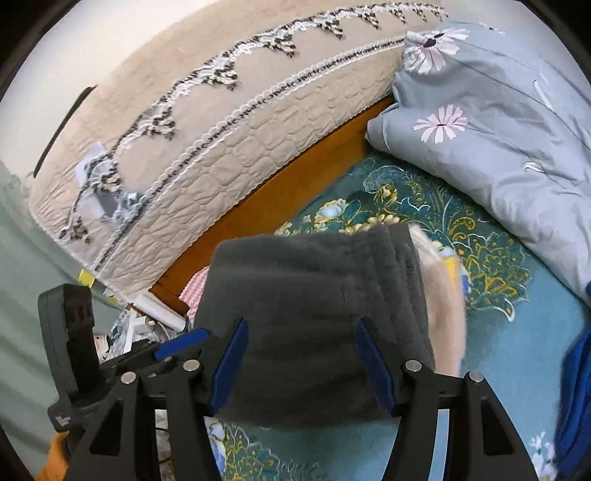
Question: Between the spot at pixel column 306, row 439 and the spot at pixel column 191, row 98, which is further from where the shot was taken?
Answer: The spot at pixel column 191, row 98

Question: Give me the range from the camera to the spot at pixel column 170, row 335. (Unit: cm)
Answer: 53.2 centimetres

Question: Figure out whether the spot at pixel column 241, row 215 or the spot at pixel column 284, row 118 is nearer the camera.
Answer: The spot at pixel column 284, row 118

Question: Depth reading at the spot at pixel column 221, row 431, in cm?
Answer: 34.1 centimetres

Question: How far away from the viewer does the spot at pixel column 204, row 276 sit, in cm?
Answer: 56.2 centimetres

